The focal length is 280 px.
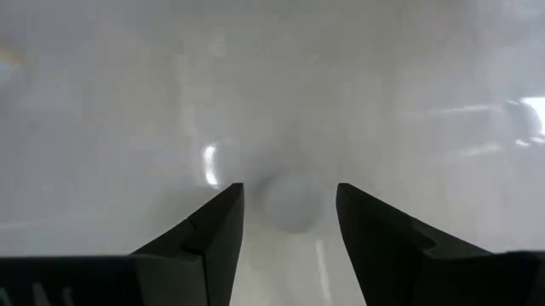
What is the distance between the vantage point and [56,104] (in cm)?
18.3

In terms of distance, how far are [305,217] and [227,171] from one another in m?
0.060

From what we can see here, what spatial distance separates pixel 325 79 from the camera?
19.3 cm

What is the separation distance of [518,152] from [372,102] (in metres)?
0.111

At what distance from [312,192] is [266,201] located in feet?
0.105

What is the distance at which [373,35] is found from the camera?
0.198 m

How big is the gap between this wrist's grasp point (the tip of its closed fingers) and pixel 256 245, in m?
0.086

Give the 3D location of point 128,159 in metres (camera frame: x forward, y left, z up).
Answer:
(0.182, 0.094, -0.006)

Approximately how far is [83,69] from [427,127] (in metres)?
0.241

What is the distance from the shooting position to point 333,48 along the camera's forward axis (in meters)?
0.195

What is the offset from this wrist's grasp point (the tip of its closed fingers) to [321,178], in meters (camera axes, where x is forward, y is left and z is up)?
(0.077, -0.024, 0.000)

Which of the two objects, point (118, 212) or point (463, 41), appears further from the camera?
point (463, 41)

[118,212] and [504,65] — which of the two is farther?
[504,65]

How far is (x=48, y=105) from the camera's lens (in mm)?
182

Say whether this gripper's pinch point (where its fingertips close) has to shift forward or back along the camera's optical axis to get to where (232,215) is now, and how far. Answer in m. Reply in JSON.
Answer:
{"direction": "back", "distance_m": 0.029}

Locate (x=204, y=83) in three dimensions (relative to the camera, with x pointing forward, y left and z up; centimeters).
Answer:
(18.9, 4.5, 4.6)

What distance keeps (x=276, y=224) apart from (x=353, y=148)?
0.074m

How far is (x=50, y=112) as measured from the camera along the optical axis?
0.597 feet

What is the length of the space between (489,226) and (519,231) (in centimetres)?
2.2

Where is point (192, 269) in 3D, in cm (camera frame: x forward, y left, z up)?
(5.2, 1.5, -2.3)

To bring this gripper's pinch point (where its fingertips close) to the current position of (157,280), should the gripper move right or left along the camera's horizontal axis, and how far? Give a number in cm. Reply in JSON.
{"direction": "left", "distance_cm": 2.7}

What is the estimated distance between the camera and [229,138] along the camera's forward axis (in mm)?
186

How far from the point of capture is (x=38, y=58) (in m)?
0.185

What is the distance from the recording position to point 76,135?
0.596ft
